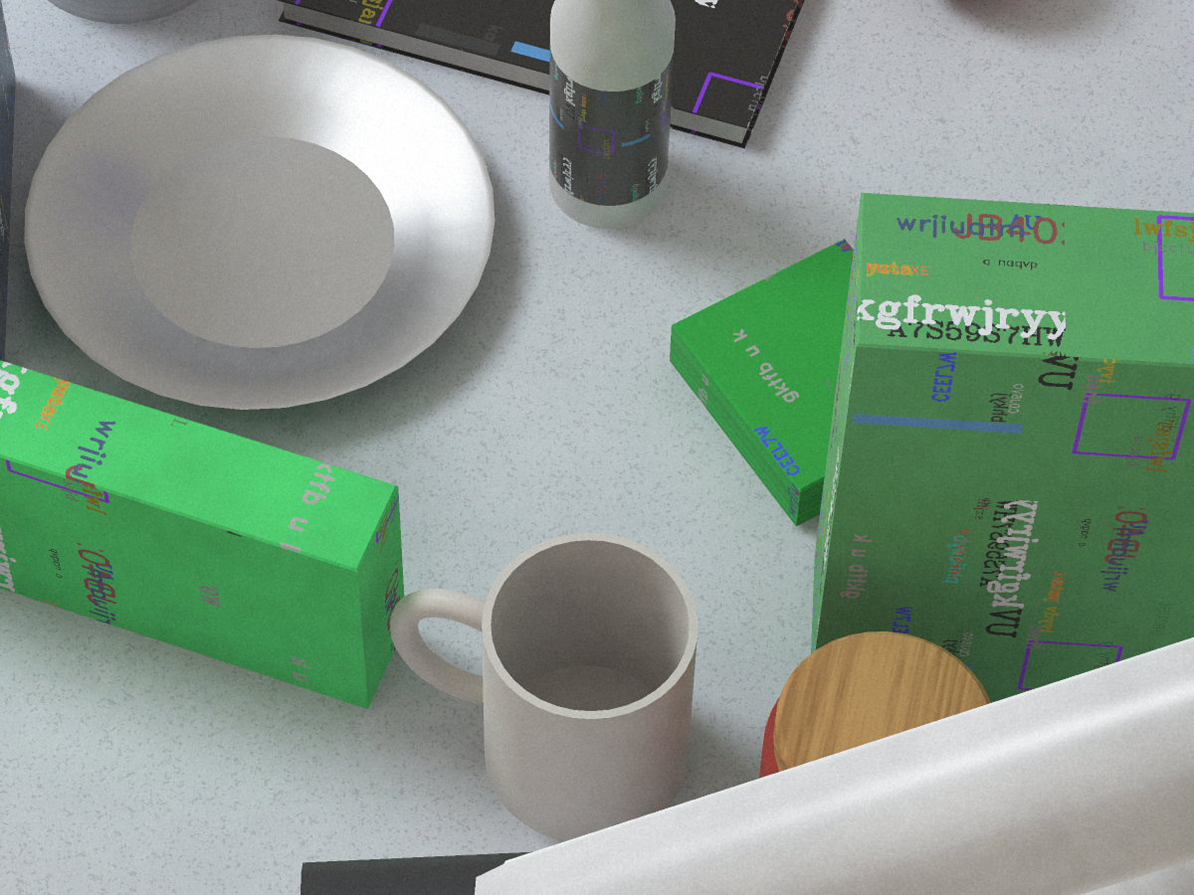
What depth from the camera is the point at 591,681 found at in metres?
1.291

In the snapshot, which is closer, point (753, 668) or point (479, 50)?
point (753, 668)

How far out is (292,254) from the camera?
139.4 cm

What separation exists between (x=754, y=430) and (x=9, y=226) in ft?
1.013

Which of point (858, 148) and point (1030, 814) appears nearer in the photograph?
point (1030, 814)

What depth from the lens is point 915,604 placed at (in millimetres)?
1234

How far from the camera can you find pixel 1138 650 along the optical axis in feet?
4.104

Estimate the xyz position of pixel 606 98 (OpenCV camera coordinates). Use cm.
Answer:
(0.4, -13.1, 134.1)

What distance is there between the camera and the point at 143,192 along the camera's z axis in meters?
1.409

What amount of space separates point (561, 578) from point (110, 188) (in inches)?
11.13

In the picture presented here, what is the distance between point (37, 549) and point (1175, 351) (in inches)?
16.53

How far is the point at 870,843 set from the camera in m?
0.712

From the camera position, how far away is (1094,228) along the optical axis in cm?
113.5

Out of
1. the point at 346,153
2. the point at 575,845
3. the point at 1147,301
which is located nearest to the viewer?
the point at 575,845

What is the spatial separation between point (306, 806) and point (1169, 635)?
30.9 cm

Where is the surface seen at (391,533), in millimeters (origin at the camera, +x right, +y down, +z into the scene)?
(-71, 30, 1239)

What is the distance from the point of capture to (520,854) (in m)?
0.771

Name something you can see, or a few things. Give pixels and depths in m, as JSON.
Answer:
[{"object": "plate", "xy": [259, 222], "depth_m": 1.403}]
